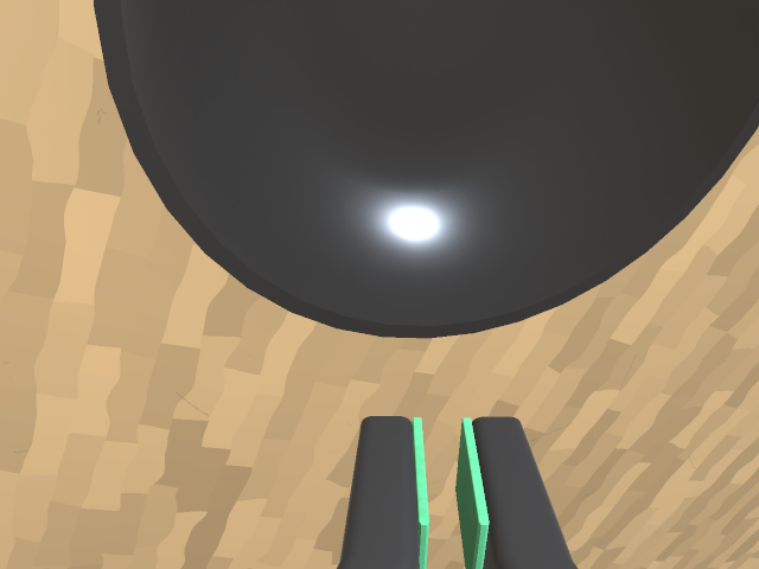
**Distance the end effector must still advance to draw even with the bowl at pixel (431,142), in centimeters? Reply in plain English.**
Along the gripper's pointing direction, the bowl at pixel (431,142) lies ahead of the fingertips by 4.7 cm.

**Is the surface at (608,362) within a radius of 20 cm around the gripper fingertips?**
yes

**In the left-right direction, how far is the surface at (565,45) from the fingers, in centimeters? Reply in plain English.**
The sideways correction needed to align the end effector with the surface at (565,45) is 2.6 cm to the right.

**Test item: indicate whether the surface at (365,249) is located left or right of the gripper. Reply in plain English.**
With the gripper as reference, the surface at (365,249) sits to the left.

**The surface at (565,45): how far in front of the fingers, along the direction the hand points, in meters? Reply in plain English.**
The surface at (565,45) lies ahead of the gripper tips, along the gripper axis, by 0.053 m.

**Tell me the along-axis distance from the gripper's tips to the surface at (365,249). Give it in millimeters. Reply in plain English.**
Along the gripper's pointing direction, the surface at (365,249) lies ahead of the fingertips by 32 mm.

